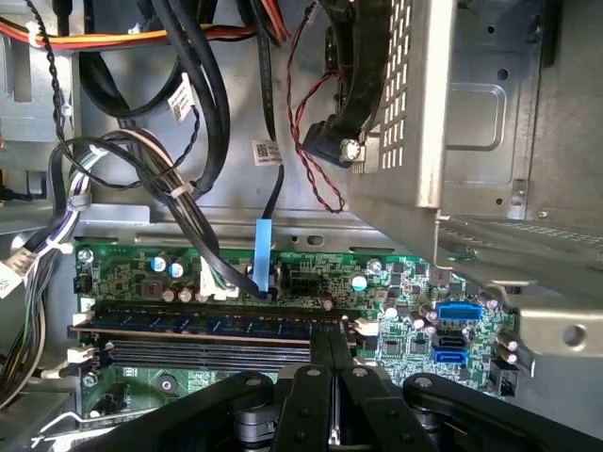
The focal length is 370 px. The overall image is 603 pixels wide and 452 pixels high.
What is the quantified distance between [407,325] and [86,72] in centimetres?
21.0

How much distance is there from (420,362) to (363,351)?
0.037 meters

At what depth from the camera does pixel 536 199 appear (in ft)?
0.657

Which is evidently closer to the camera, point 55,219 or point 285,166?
point 55,219

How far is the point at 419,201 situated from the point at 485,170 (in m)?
0.164

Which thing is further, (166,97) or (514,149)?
(514,149)

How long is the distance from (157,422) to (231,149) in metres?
0.154

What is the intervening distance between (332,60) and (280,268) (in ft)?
0.346

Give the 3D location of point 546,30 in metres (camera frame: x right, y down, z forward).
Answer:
(0.128, -0.104, 0.192)

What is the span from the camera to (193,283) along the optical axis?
203 mm

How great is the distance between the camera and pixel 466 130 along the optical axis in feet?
0.677

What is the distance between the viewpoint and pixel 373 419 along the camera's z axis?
83 millimetres

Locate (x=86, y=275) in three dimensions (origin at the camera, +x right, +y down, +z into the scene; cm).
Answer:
(-11.9, 2.5, 20.3)

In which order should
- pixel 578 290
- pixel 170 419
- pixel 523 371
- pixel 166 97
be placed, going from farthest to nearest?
pixel 523 371 > pixel 166 97 > pixel 170 419 > pixel 578 290

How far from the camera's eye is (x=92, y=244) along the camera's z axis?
0.663 ft

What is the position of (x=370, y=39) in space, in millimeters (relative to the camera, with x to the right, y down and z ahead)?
(19, -54, 104)

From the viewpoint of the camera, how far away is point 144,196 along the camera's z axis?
21.0cm

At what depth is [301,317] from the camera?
0.647ft

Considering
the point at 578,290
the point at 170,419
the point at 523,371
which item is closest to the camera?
the point at 578,290

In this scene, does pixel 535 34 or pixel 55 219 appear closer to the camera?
pixel 55 219

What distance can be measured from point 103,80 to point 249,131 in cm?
7.6

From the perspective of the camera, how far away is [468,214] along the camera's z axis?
21.0 centimetres

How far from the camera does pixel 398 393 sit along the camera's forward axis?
105mm
